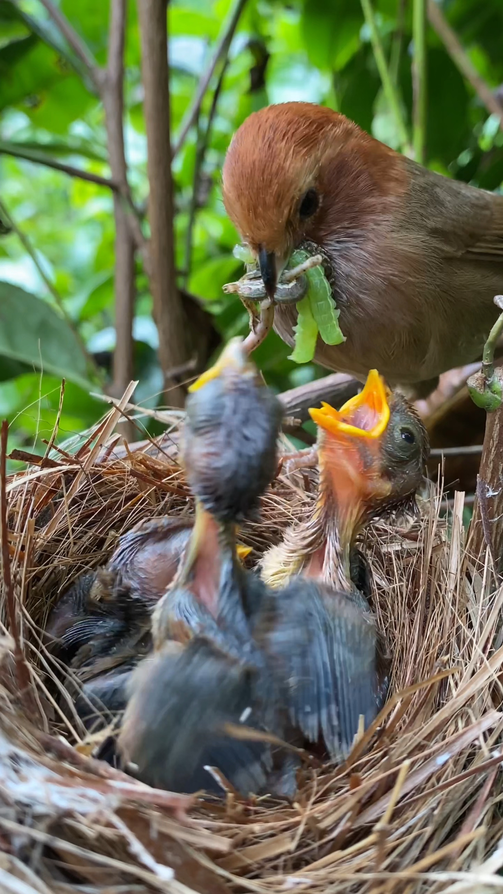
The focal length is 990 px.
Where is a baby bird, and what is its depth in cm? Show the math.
Position in the image: (211, 601)
Edges: (186, 790), (240, 343)
Size in the image = √((240 - 186)² + (790 - 343)²) = 450 px
Real size ≈ 5.9 cm
Distance from the camera = focal length · real size / size in the image = 990 · 5.9 / 450 = 13.0 cm
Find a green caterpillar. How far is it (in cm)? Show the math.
Position in the image: (314, 314)
Edges: (306, 251), (311, 359)
Size in the image = √((311 - 306)² + (359 - 251)²) = 108 px
Real size ≈ 1.9 cm
Distance from the camera = focal length · real size / size in the image = 990 · 1.9 / 108 = 17.4 cm
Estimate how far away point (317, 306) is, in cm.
17.4
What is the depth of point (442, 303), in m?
0.19
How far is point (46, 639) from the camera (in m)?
0.16
